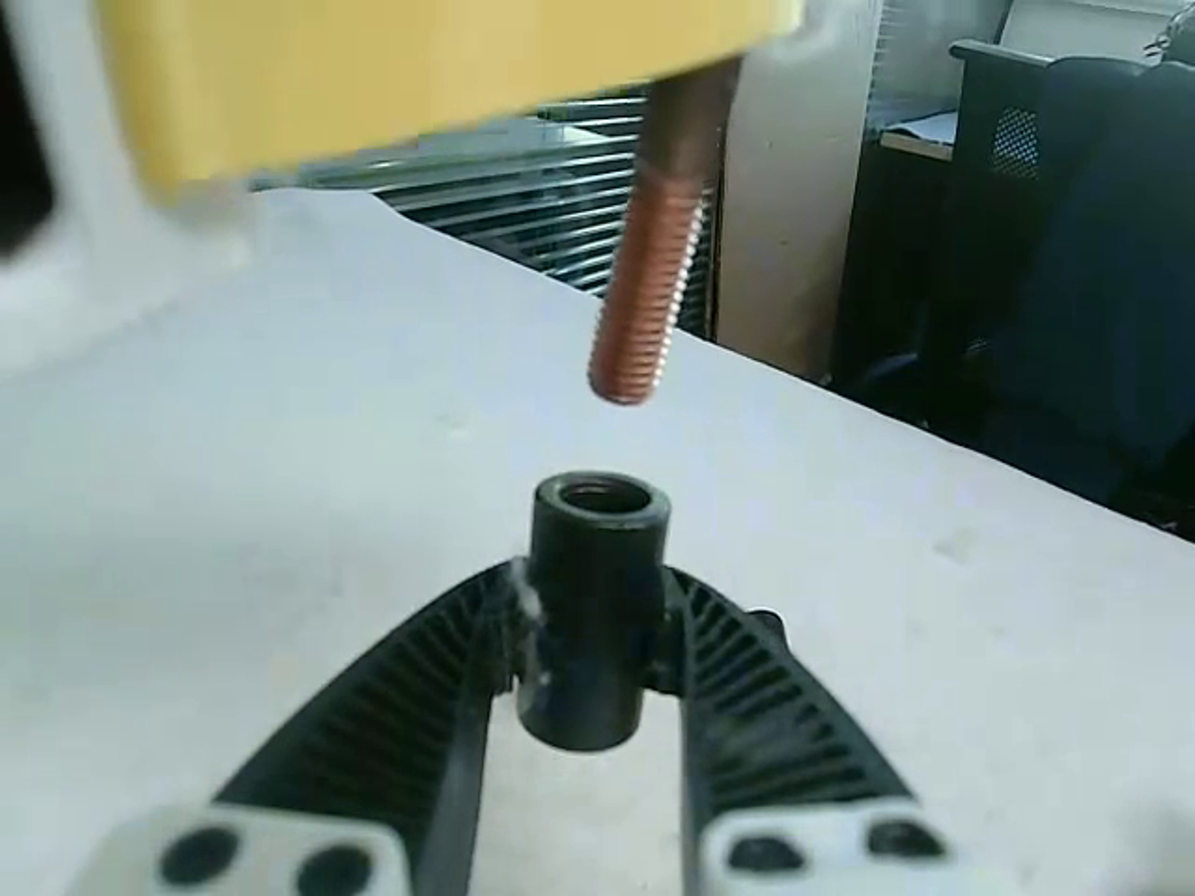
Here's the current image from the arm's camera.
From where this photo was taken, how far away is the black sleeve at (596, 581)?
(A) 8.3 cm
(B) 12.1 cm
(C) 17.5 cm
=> B
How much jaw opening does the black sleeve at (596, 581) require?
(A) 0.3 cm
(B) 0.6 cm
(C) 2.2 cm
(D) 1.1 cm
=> C
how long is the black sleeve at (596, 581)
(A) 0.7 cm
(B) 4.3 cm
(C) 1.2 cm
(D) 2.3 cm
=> B
